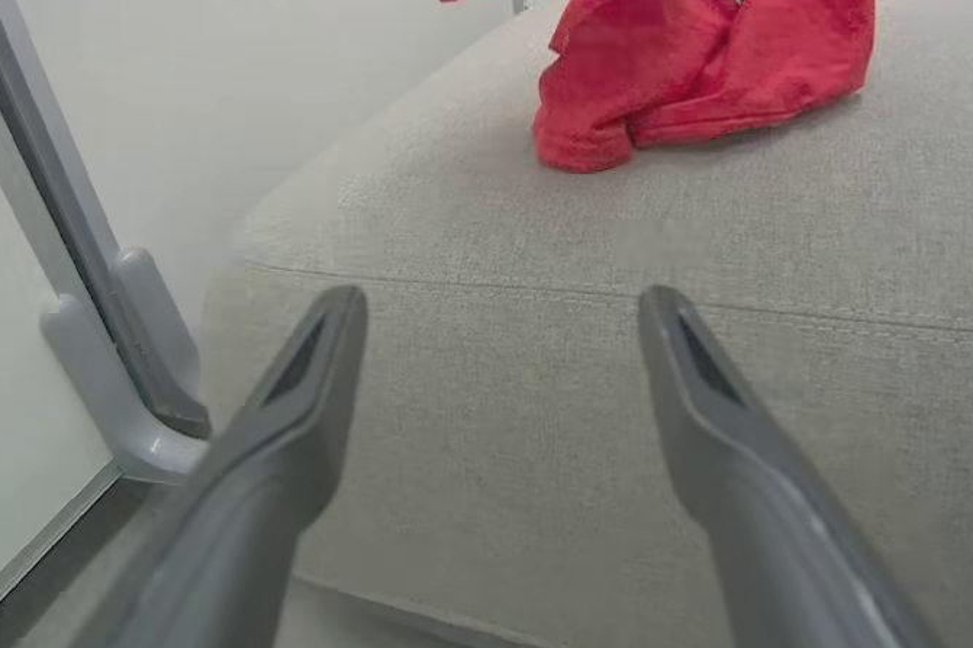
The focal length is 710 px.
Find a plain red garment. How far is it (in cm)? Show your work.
Position in the image: (714, 34)
Edges: (550, 65), (873, 10)
Apparent size = √((873 - 550)² + (65 - 10)²) = 328 px
True size ≈ 17.0 cm
Distance = focal length × true size / apparent size = 710 × 17.0 / 328 = 36.8 cm
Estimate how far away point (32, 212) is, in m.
0.56
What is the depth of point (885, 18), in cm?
47.7
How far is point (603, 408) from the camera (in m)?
0.30
